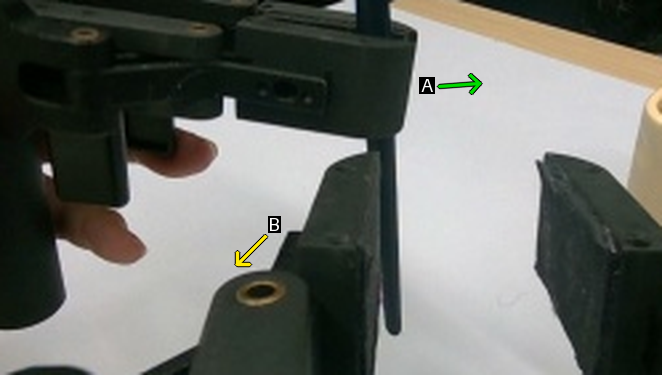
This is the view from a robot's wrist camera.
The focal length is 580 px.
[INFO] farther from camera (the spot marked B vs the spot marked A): spot marked A
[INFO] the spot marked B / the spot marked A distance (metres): 0.252
